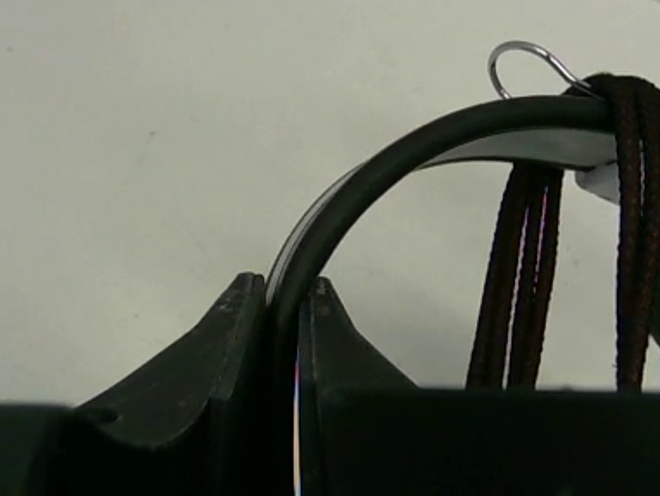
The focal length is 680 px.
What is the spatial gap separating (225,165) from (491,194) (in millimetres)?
165

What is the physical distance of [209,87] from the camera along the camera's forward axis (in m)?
0.43

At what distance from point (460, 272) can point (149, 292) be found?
7.10 inches

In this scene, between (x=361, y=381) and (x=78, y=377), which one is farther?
(x=78, y=377)

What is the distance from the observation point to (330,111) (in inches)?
16.95

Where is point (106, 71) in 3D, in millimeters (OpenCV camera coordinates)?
(-145, -114, 426)

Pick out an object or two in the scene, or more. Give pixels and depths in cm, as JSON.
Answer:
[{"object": "thin headband", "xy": [443, 130], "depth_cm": 13.9}]

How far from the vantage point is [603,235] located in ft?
1.37

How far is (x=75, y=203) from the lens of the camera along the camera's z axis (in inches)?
15.54

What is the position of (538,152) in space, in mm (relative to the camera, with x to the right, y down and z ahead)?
(49, -22, 158)

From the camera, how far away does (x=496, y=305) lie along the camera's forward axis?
16.3 centimetres

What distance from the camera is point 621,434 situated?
0.03 meters

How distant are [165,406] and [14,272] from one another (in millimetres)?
339

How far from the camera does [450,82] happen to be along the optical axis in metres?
0.45

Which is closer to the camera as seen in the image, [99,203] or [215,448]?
[215,448]

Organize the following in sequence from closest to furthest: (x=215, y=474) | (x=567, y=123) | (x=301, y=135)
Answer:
1. (x=215, y=474)
2. (x=567, y=123)
3. (x=301, y=135)

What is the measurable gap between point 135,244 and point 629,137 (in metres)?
0.30

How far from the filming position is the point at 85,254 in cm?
38.5
